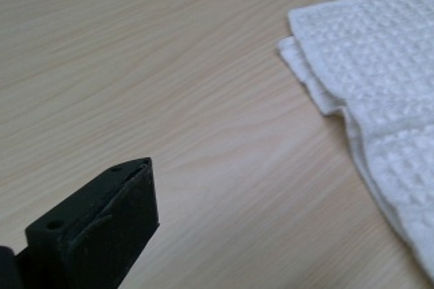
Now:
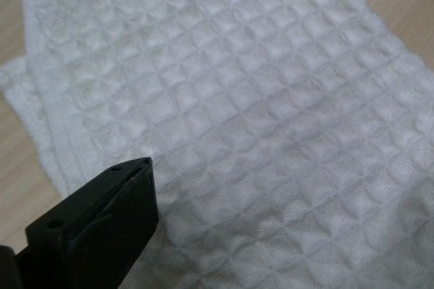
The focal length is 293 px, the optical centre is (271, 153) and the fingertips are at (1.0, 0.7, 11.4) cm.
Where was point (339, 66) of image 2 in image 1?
out of view
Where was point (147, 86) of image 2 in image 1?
[360, 60]
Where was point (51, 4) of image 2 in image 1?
[304, 16]
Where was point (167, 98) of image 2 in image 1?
[372, 67]
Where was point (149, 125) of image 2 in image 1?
[364, 76]
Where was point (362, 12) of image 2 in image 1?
out of view
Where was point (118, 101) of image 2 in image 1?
[346, 63]
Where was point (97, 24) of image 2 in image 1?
[330, 29]
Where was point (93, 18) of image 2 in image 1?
[327, 26]
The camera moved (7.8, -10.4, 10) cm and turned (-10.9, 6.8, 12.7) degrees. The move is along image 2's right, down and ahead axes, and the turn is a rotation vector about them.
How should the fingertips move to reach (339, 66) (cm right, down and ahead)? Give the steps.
Same point in image 1: out of view, so can't triangulate
Depth ≈ 13.3 cm
Right of the camera = (x - centre x) × depth / focal length = (339 - 271) × 13.3 / 293 = 3.1 cm
Down from the camera = (y - centre y) × depth / focal length = (66 - 153) × 13.3 / 293 = -3.9 cm
From the fingertips = (right, down, depth) - fingertips = (3.1, -3.9, 13.3) - (1.0, 0.7, 11.4) = (2.1, -4.6, 1.9) cm
Would the fingertips close on that exact spot? no
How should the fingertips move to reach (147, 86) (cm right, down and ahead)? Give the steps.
Same point in image 1: (360, 60)
Lens distortion: small
With the camera's turn undone = (360, 60) rotated by (10.9, -6.8, -12.7) degrees = (299, -18)
Disparity in x = 299 - 147 = 152 px
Pixels from centre = 299 - 271 = 28 px
Depth = (focal length × move right - pixels from centre × move ahead) / disparity = (293 × 7.8 - 28 × 10) / 152 = (2285.4 - 280) / 152 = 2005.4 / 152 = 13.2 cm
Right of the camera = (x - centre x) × depth / focal length = (147 - 271) × 13.2 / 293 = -5.6 cm
Down from the camera = (y - centre y) × depth / focal length = (86 - 153) × 13.2 / 293 = -3.0 cm
From the fingertips = (right, down, depth) - fingertips = (-5.6, -3.0, 13.2) - (1.0, 0.7, 11.4) = (-6.6, -3.7, 1.8) cm
Would the fingertips close on that exact spot? no
